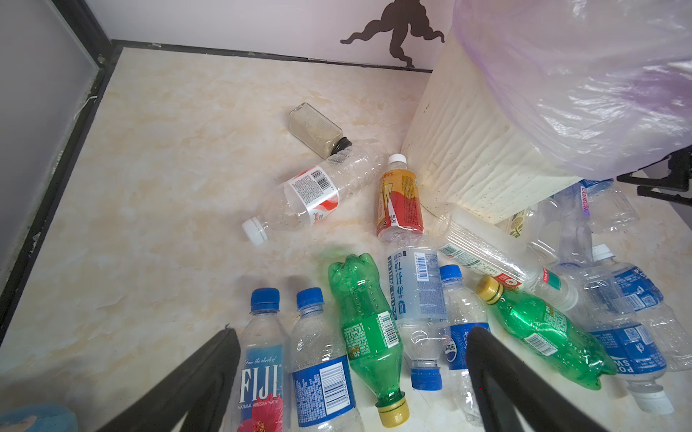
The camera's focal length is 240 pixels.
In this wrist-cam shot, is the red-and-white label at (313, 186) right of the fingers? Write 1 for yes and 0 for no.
0

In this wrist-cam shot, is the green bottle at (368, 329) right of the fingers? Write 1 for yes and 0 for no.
1

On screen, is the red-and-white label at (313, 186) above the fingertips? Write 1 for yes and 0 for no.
1

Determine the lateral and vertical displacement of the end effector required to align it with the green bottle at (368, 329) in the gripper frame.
right by 2.0 centimetres, down by 12.7 centimetres

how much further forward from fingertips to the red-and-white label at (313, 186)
22.2 centimetres

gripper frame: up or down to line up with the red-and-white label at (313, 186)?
down

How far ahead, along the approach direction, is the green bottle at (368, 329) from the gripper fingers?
10.5 centimetres

